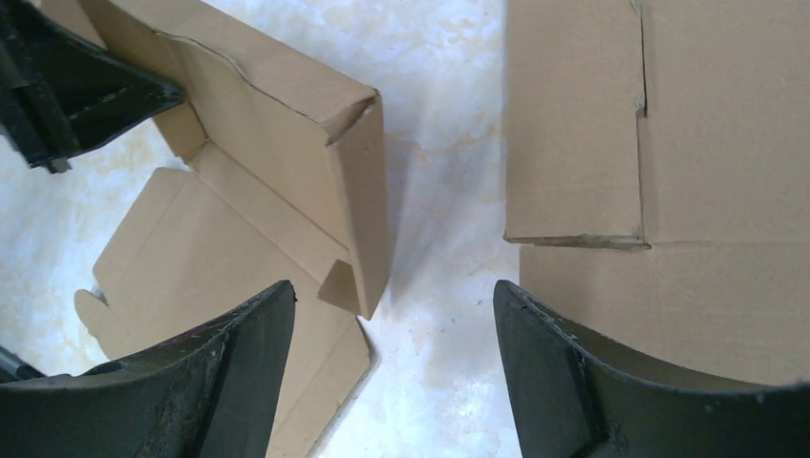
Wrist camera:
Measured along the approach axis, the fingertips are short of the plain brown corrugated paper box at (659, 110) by 8.0 centimeters.
